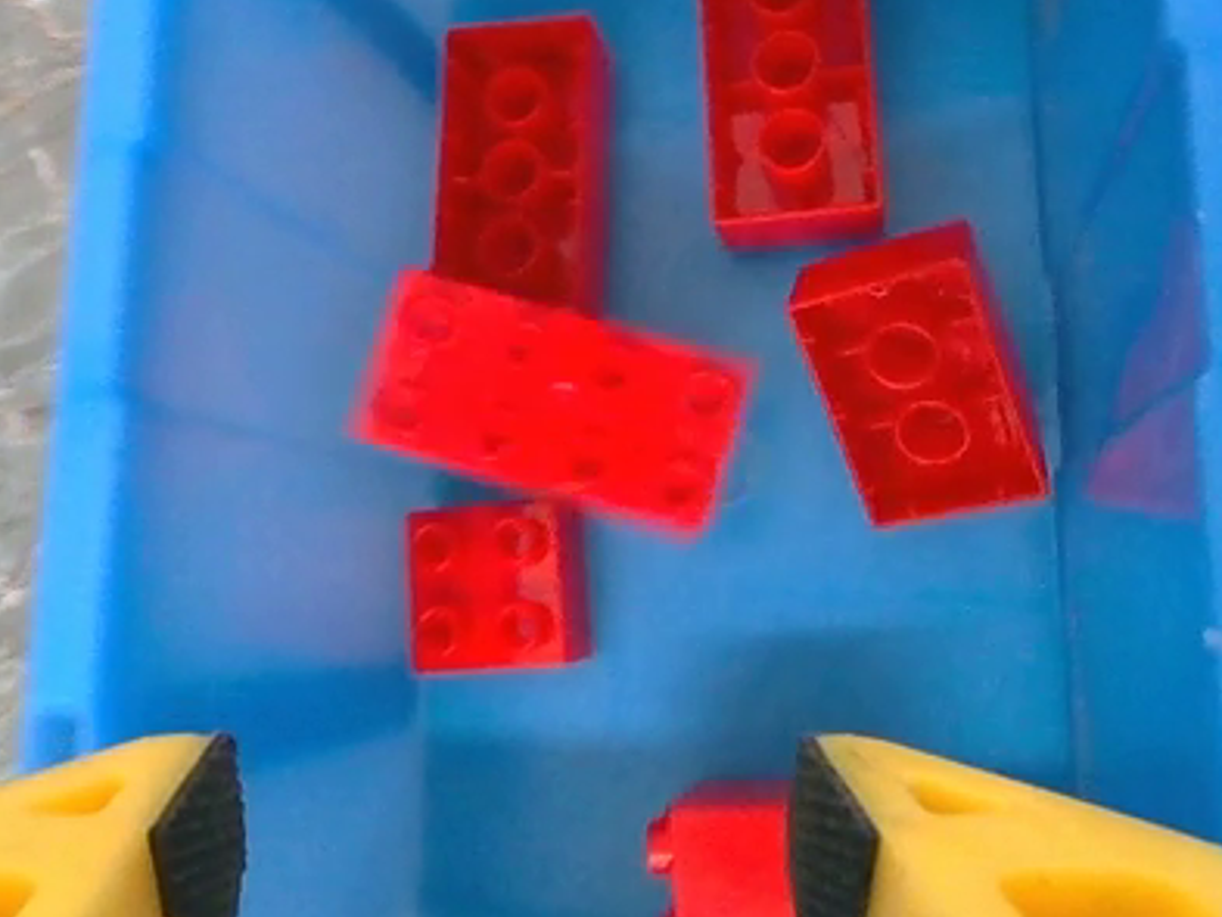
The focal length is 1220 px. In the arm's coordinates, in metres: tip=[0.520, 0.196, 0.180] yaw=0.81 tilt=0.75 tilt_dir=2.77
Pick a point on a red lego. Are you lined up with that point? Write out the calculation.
Red lego: pixel (732, 890)
Going straight down, the gripper lands at: (776, 686)
Error right in the picture ≈ -0.004 m
Error up in the picture ≈ -0.030 m
Picture right, in the arm's axes = (cos(yaw), sin(yaw)) = (cos(0.81), sin(0.81)) = (0.689, 0.724)
Picture up, in the arm's axes = (-sin(yaw), cos(yaw)) = (-0.724, 0.689)
Move = error right × picture right + error up × picture up = -0.004 × (0.689, 0.724) + (-0.030) × (-0.724, 0.689) = (0.019, -0.024) m
New position = tip + move = (0.520, 0.196) + (0.019, -0.024) = (0.539, 0.172) m
Length of the move = √(0.019² + (-0.024)²) = 0.031 m
Lined up (within 0.02 m)? 0.031 ≥ 0.02, so no
